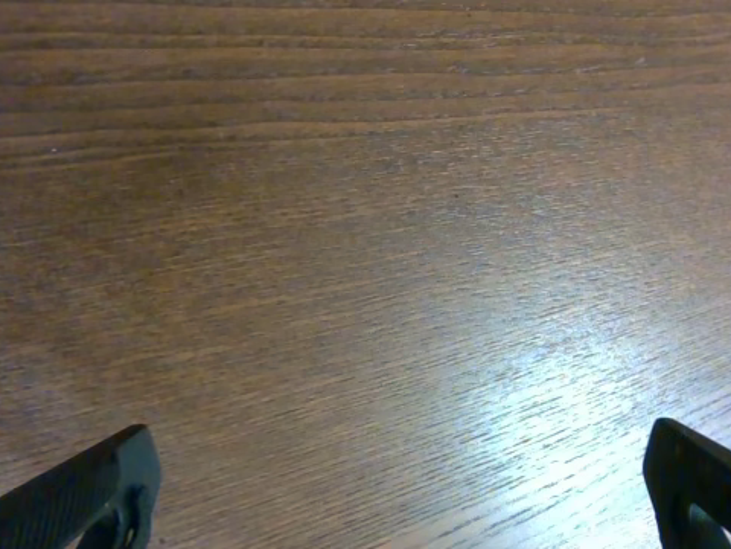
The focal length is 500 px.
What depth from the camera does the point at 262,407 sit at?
15.5 cm

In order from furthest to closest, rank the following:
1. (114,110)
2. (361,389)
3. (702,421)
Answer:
(702,421)
(361,389)
(114,110)

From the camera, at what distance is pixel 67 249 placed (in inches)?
5.26

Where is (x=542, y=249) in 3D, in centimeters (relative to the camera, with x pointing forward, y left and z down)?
(17.4, -6.4, -0.9)

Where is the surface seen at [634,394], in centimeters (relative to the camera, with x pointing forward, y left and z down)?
(19.9, -11.3, 5.0)

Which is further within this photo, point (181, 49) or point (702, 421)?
point (702, 421)

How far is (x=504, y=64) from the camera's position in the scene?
158 mm

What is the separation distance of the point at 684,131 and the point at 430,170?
4.33 inches

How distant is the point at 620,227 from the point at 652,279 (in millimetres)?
29

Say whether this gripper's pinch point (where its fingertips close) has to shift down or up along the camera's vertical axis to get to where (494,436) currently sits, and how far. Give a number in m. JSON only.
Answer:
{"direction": "down", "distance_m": 0.027}

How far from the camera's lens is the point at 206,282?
0.474 ft

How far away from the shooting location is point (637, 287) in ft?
0.622

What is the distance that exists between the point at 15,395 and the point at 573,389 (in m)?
0.182

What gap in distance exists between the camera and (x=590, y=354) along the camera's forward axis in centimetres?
18.8

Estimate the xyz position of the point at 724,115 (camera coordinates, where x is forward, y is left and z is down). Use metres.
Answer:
(0.188, -0.145, -0.065)

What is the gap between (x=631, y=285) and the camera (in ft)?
0.619

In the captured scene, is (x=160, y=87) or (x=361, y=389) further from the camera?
(x=361, y=389)

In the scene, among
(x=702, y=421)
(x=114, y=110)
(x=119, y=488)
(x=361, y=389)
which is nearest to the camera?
(x=119, y=488)

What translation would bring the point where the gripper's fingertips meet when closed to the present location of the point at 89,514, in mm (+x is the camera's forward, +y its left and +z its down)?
(-16, 49, 3)

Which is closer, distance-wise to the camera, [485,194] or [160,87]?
[160,87]

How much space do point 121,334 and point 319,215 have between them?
0.064 meters

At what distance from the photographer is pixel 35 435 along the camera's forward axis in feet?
0.455

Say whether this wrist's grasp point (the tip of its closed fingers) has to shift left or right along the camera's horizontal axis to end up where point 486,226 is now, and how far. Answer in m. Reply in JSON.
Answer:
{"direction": "right", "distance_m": 0.035}

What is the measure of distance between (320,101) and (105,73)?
5.4 centimetres

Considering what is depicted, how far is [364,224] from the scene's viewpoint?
154mm

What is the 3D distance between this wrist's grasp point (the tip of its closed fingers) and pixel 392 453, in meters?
0.081

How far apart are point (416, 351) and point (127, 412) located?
0.289ft
